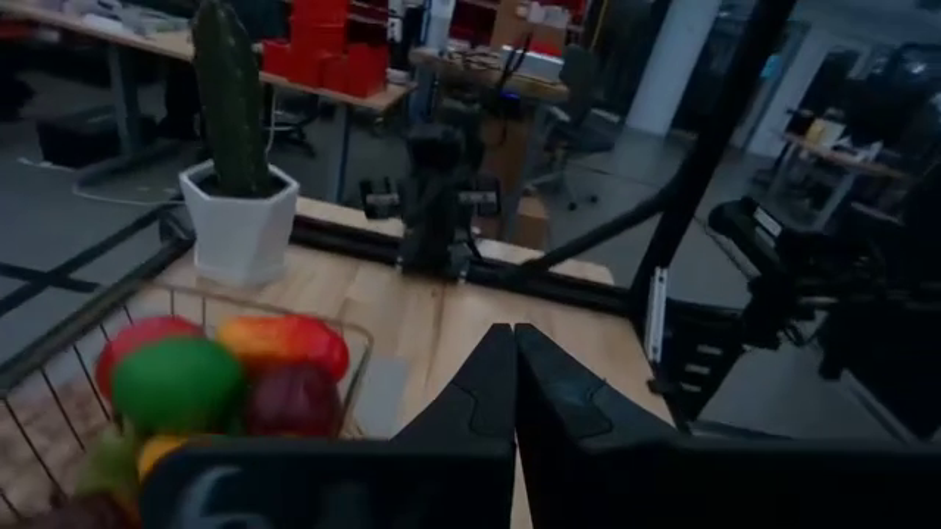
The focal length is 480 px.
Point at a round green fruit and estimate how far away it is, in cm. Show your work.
Pixel: (178, 381)
Edges: (178, 338), (178, 432)
Size in the image = 432 - 338 = 94 px
Physical size ~ 6.2 cm
Distance from the camera = focal length * physical size / size in the image = 480 * 6.2 / 94 = 31.7 cm
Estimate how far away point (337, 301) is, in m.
0.691
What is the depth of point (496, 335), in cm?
9.8
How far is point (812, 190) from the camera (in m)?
5.036
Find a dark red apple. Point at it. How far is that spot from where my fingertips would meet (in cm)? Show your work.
Where the fingertips would meet: pixel (517, 352), depth ~ 11.0 cm
Dark red apple: pixel (296, 409), depth ~ 30.2 cm
Ahead = object depth - fingertip depth = 30.2 - 11.0 = 19.2 cm
Right of the fingertips ~ -12.3 cm
Down from the fingertips ~ 7.0 cm
Distance = sqrt(ahead**2 + right**2 + down**2) = sqrt(19.2**2 + (-12.3)**2 + 7.0**2) = 23.9 cm
